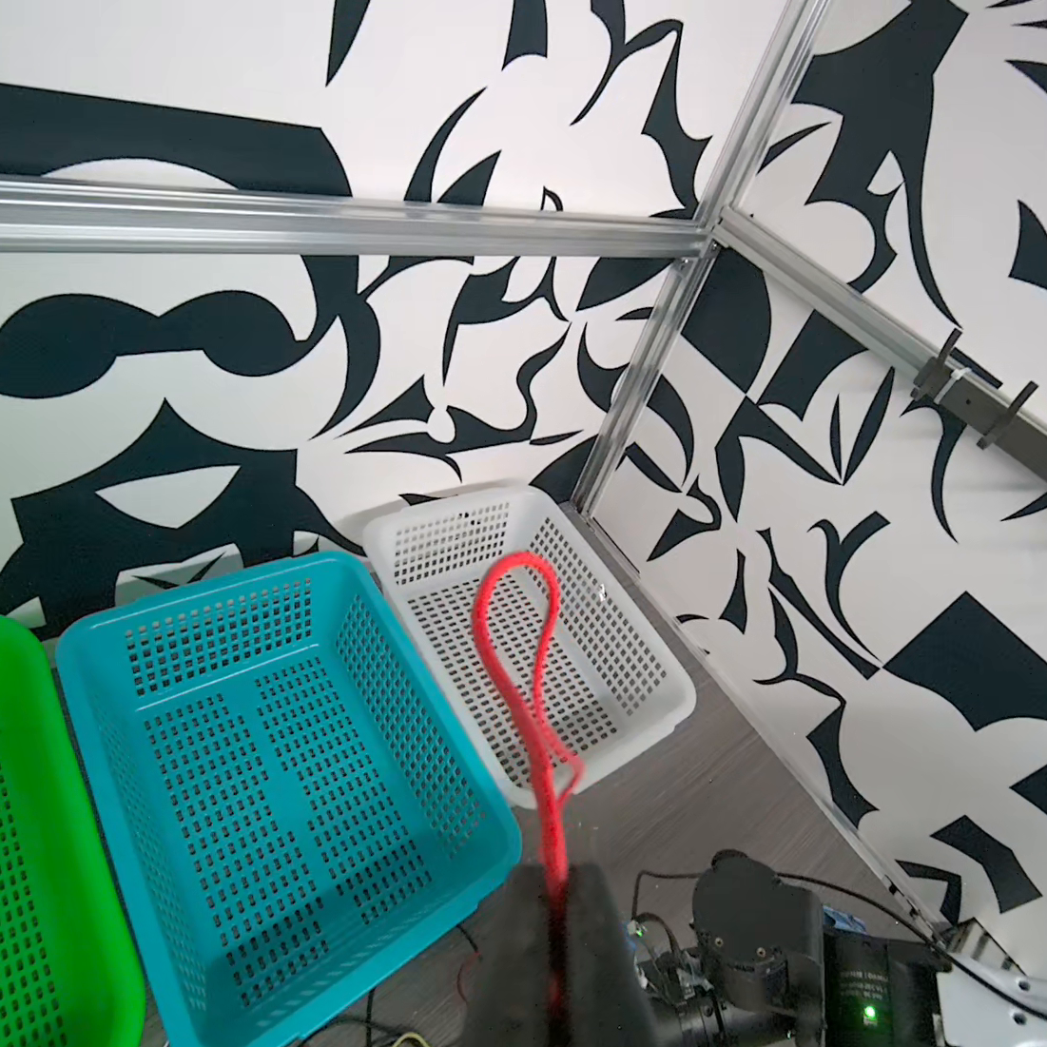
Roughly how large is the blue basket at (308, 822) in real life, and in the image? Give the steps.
Real span ≈ 35.2 cm
Edges: (228, 576), (362, 994)
Span in the image = √((362 − 228)² + (994 − 576)²) = 439 px
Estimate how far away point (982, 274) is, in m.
0.60
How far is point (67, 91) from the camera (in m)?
0.36
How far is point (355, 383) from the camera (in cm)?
64.1
